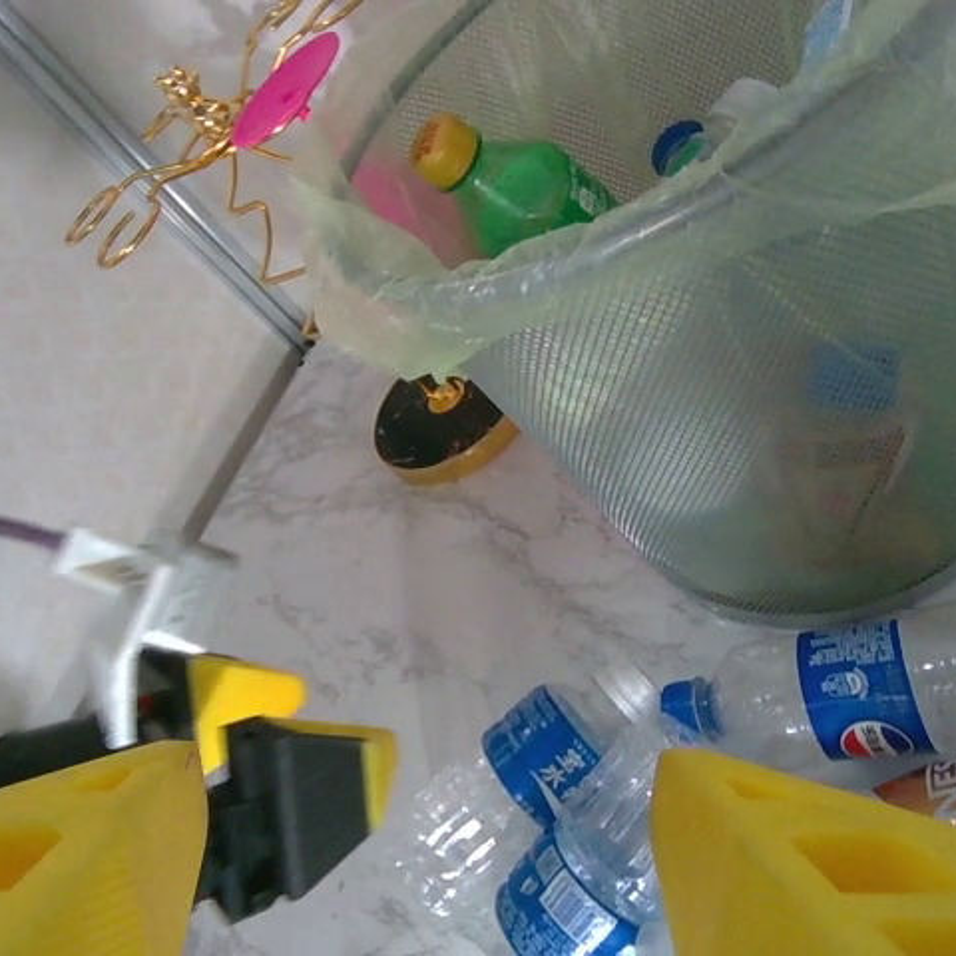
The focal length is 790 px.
[request] Depth to the yellow cap, please.
[reply] Approximately 13.7 inches.
[request] How wide do my fingers need to spread to hold the yellow cap?
[reply] It's about 1.1 inches across.
